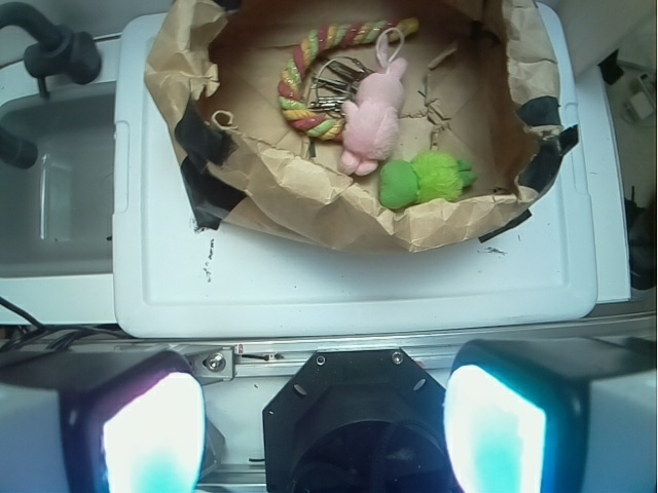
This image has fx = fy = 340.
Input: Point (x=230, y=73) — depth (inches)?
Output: I'd estimate 11.6 in.
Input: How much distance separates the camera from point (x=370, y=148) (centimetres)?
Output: The depth is 26.9 cm.
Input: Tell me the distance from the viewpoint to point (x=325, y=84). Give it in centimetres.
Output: Roughly 29.3 cm from the viewpoint.
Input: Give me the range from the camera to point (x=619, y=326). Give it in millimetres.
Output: Looks like 293 mm.
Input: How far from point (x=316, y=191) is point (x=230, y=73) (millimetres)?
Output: roughly 177 mm
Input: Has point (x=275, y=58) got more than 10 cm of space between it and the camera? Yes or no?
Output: yes
